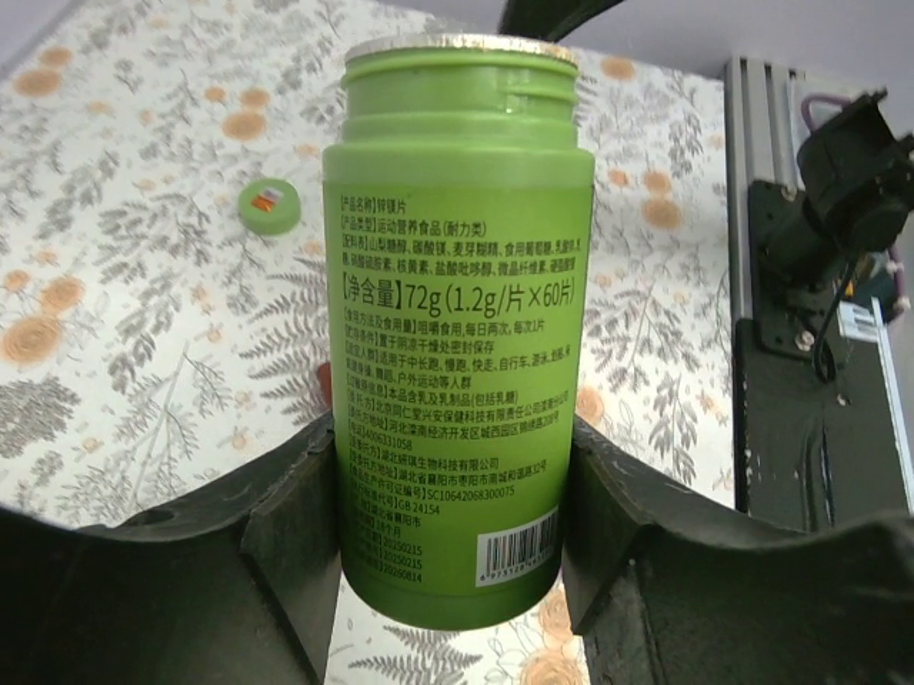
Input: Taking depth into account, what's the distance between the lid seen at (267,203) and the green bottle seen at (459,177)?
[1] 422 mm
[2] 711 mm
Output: [1] 422 mm
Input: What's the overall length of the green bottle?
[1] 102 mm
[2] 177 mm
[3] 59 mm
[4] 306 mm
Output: [1] 102 mm
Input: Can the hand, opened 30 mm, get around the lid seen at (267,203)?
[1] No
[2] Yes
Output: [1] No
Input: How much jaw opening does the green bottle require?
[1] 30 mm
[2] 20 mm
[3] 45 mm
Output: [3] 45 mm
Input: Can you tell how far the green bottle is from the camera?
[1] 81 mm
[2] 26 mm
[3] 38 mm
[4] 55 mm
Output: [1] 81 mm
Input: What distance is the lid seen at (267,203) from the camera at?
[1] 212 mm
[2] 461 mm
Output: [2] 461 mm
